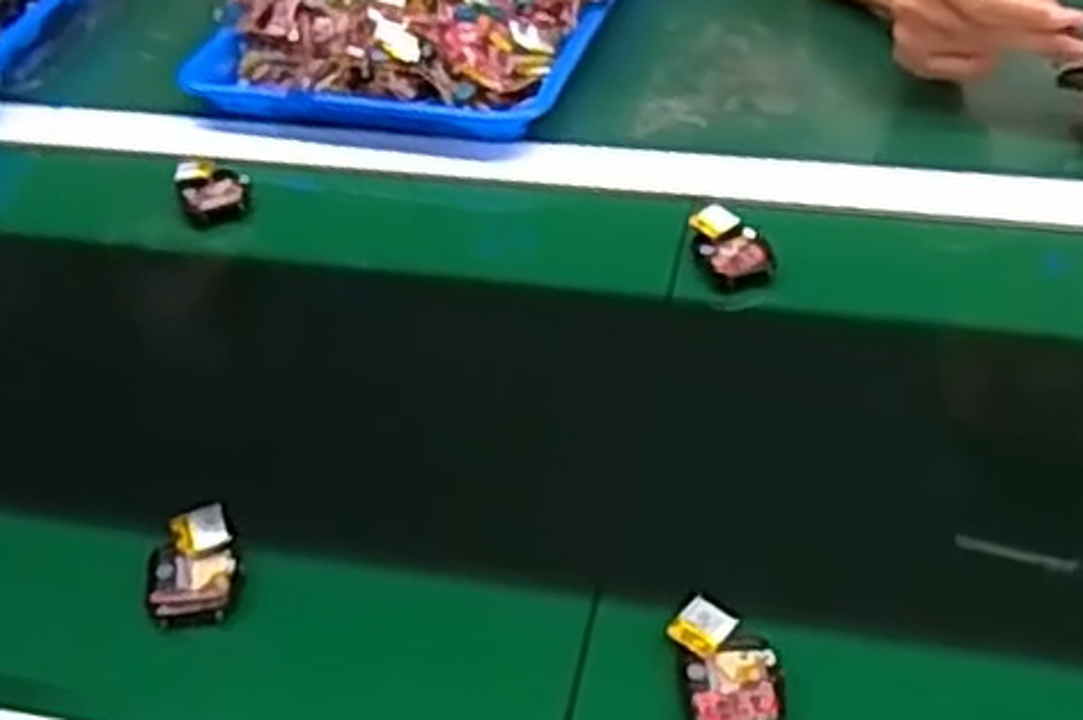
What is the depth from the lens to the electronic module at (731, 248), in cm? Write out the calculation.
Edges: (692, 254), (774, 254)
Actual size across the line of sight: about 4.4 cm
Size in pixels = 774 - 692 = 82 px
Focal length: about 1350 px
Depth = focal length * actual size / size in pixels = 1350 * 4.4 / 82 = 72.4 cm
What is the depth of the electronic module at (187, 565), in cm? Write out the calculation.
Edges: (200, 506), (200, 625)
Actual size across the line of sight: about 5.1 cm
Size in pixels = 625 - 506 = 119 px
Depth = focal length * actual size / size in pixels = 1350 * 5.1 / 119 = 57.9 cm
